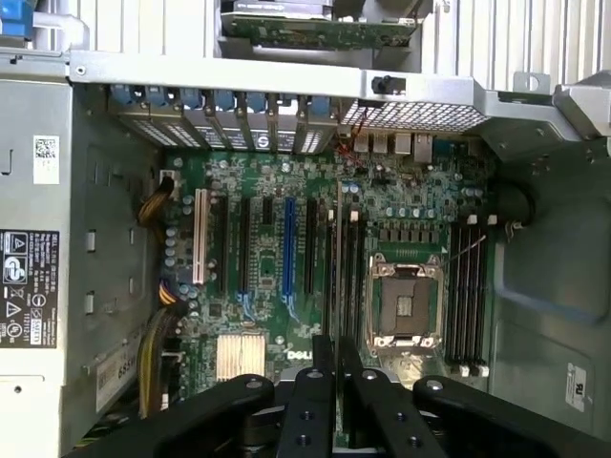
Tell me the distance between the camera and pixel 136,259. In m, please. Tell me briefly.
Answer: 0.31m.
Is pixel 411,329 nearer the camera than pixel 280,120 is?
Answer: no
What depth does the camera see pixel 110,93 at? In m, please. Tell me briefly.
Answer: Roughly 0.24m.
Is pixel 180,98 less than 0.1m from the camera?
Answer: no
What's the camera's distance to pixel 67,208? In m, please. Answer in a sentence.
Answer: Its depth is about 0.20m.
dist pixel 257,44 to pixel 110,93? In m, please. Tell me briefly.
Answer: Somewhere around 0.16m.
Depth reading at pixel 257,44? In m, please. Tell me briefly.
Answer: 0.35m.
